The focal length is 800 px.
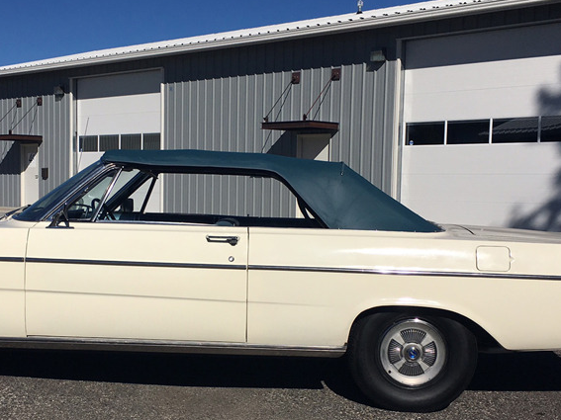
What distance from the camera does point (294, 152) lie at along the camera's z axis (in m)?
16.6

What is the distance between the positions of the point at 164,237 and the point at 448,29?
36.4ft

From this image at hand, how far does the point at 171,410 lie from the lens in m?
4.39

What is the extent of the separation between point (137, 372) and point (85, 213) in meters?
1.15

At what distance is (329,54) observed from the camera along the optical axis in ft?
52.7

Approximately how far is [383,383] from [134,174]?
2.04 metres

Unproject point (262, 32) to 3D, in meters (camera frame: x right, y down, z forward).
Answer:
(-0.39, -3.72, 16.96)

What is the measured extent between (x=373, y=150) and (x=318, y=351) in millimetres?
11222

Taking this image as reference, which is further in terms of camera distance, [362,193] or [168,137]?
[168,137]

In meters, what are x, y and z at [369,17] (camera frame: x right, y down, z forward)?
(1.62, -3.53, 15.04)

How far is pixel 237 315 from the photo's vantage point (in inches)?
177

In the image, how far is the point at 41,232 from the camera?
4579 millimetres

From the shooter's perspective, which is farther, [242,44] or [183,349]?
[242,44]

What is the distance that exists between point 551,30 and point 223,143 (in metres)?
7.18

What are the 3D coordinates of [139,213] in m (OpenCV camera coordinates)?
(-1.00, 0.03, 5.60)

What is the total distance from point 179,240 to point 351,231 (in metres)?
0.99

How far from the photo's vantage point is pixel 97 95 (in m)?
20.4

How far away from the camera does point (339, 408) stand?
14.9 ft

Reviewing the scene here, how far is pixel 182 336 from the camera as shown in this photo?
451 cm

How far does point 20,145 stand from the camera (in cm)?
2233
